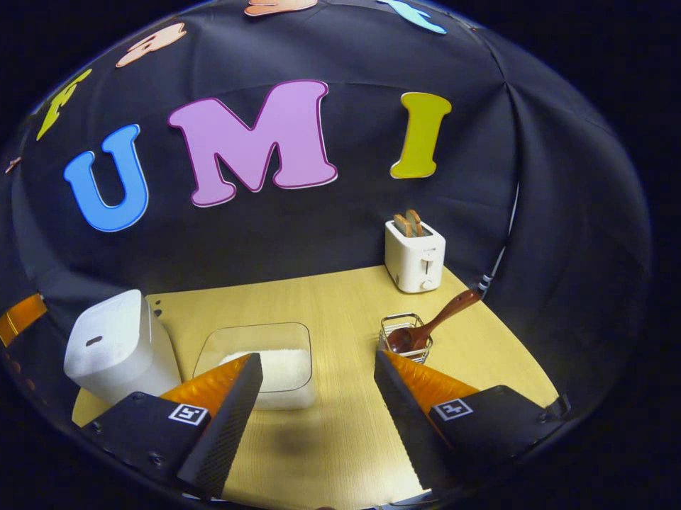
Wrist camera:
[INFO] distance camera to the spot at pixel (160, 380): 236mm
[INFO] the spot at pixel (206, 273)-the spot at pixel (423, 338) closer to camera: the spot at pixel (423, 338)
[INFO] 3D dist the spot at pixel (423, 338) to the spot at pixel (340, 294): 334mm
